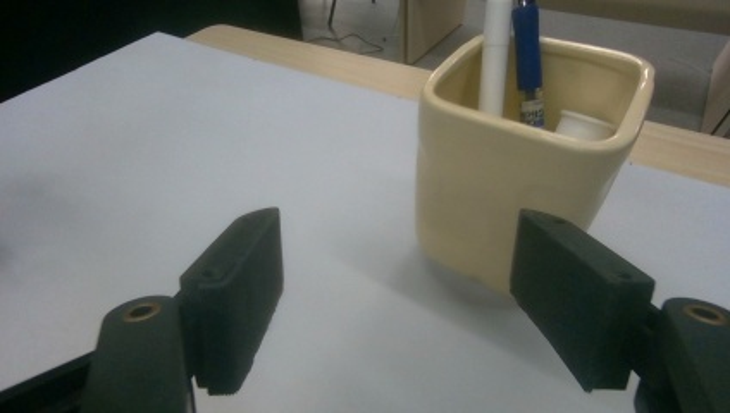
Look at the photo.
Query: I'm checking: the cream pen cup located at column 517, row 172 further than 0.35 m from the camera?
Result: No
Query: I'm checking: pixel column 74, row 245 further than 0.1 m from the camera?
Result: Yes
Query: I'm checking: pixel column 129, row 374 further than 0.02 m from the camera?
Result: Yes
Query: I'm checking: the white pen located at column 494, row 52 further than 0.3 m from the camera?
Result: No
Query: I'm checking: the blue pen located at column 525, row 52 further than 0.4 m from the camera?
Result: No
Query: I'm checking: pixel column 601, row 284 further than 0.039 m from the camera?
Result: Yes
